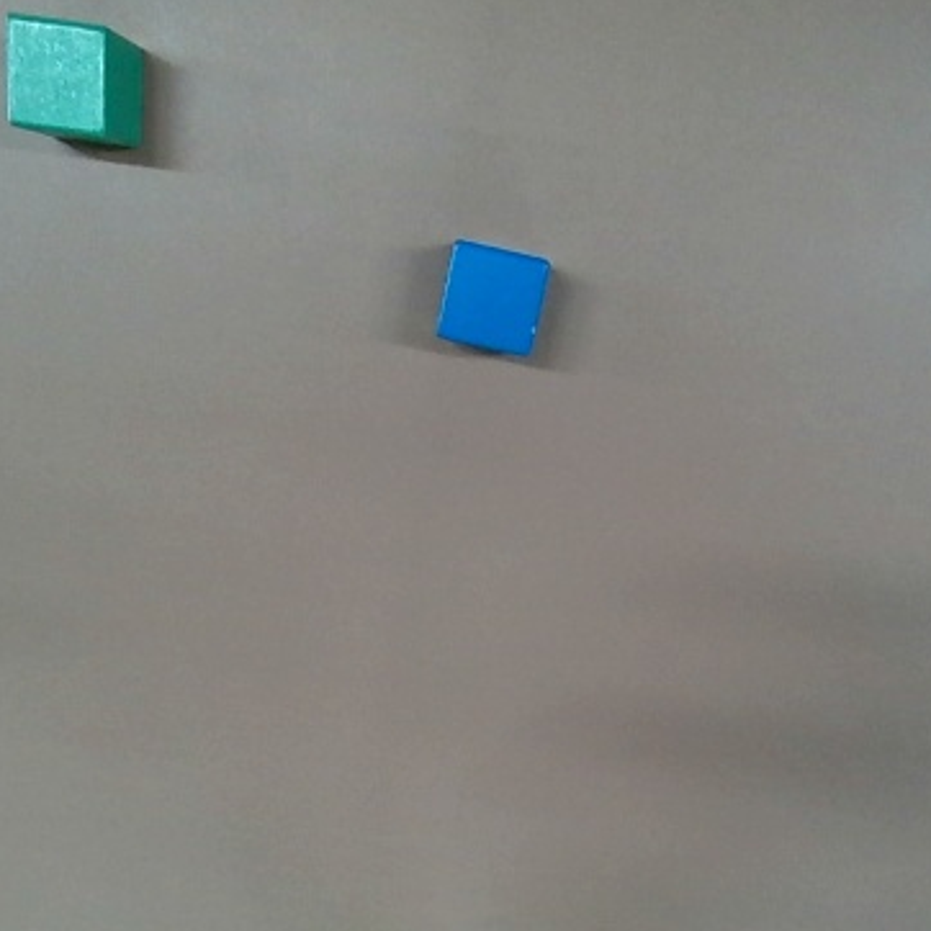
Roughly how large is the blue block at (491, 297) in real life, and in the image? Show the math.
Real size ≈ 4.9 cm
Edges: (481, 348), (502, 250)
Size in the image = √((502 − 481)² + (348 − 250)²) = 100 px
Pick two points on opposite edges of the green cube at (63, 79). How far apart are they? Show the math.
Real size ≈ 6.2 cm
Edges: (9, 73), (142, 89)
Size in the image = √((142 − 9)² + (89 − 73)²) = 134 px
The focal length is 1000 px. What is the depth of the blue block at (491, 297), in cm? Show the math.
Depth = focal length × real size / size in the image = 1000 × 4.9 / 100 = 49.0 cm
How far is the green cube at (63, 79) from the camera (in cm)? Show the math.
Depth = focal length × real size / size in the image = 1000 × 6.2 / 134 = 46.3 cm
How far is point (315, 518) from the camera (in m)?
0.594
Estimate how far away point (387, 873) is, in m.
0.669
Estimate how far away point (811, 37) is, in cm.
51.0
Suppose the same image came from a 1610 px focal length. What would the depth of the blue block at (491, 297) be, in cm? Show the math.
Depth = focal length × real size / size in the image = 1610 × 4.9 / 100 = 78.9 cm
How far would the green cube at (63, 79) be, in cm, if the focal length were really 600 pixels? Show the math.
Depth = focal length × real size / size in the image = 600 × 6.2 / 134 = 27.8 cm
